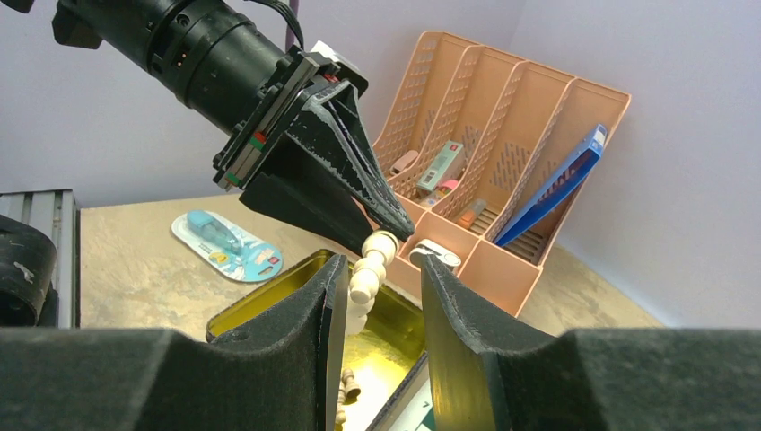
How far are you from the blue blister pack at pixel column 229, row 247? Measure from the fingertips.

approx. 0.406 metres

